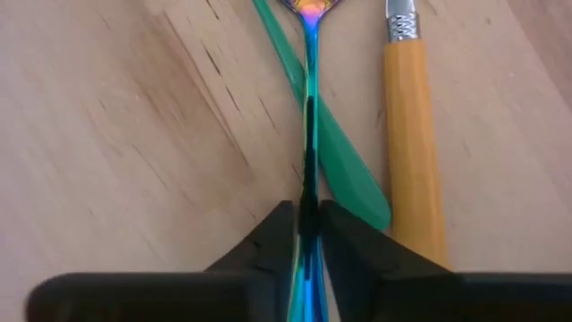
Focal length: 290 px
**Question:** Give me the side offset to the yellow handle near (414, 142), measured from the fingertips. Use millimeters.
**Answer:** 28 mm to the right

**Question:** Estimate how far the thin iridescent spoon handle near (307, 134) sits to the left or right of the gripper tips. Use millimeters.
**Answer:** 3 mm to the left

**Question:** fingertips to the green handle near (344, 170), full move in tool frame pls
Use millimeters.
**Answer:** 9 mm to the right, 22 mm up, 12 mm back

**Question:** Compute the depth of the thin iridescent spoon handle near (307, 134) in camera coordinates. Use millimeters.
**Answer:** 91 mm

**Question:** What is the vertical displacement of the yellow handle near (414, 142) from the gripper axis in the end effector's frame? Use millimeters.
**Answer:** 31 mm up

